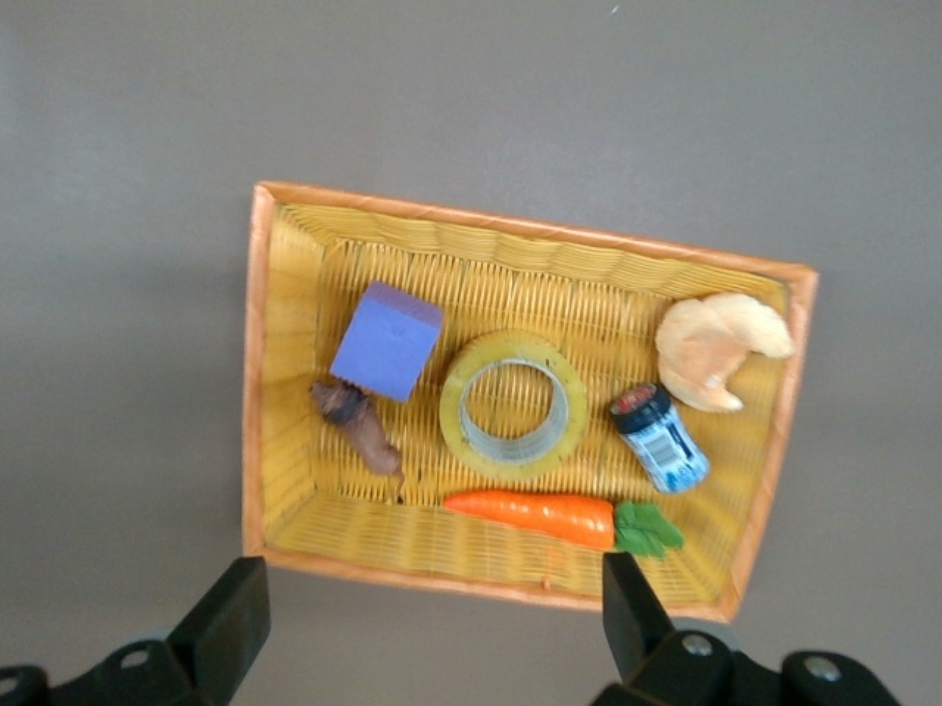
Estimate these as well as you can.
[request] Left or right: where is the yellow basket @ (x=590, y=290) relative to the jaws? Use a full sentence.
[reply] The side of the gripper that the yellow basket @ (x=590, y=290) is on is the right.
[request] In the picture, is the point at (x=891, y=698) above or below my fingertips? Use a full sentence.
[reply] The point at (x=891, y=698) appears below the fingertips in the picture.
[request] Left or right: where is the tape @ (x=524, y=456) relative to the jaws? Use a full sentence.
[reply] The side of the gripper that the tape @ (x=524, y=456) is on is the right.
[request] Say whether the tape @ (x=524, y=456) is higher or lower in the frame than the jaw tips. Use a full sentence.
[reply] In the frame, the tape @ (x=524, y=456) appears higher than the jaw tips.
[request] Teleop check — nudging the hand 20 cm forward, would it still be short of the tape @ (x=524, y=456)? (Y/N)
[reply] Y.
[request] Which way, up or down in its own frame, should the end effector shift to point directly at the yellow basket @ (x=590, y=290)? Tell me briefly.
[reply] You'd move up.
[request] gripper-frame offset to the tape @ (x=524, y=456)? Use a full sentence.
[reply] It's 5.3 cm to the right, 5.1 cm down and 27.5 cm forward in the gripper's frame.
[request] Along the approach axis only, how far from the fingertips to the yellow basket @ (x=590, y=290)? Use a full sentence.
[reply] In the gripper's forward direction, the gap from the tips to the yellow basket @ (x=590, y=290) measures 30.1 cm.
